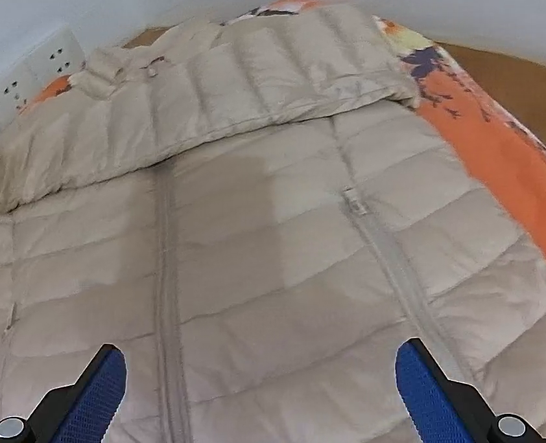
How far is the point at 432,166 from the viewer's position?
0.255m

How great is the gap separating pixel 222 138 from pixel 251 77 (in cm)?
9.4

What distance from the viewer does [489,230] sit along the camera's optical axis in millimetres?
219

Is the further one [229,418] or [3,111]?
[3,111]

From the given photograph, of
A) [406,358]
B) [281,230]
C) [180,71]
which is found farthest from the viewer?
[180,71]

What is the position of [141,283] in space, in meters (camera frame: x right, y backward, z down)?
(-0.081, -0.232, 0.037)

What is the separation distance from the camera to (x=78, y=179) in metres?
0.324

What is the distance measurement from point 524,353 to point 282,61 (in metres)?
0.333

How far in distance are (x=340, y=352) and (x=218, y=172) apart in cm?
16.4

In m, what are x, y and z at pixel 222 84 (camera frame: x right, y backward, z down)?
(-0.048, -0.372, -0.136)

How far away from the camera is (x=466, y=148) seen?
0.296 m

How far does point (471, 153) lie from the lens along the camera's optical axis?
292 mm

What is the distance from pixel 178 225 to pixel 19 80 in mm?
460

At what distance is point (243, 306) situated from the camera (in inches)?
8.17

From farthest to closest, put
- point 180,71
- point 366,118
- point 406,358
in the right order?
point 180,71
point 366,118
point 406,358

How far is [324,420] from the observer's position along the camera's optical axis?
0.530 feet

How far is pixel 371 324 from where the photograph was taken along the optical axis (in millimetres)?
190

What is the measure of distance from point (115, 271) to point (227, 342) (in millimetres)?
99

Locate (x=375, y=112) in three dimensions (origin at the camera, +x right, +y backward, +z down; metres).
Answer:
(0.083, -0.305, -0.089)

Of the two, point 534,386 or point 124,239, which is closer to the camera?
point 534,386

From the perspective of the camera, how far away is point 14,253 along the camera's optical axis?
278 millimetres

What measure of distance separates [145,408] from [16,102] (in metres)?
0.543

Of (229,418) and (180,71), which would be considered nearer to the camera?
(229,418)
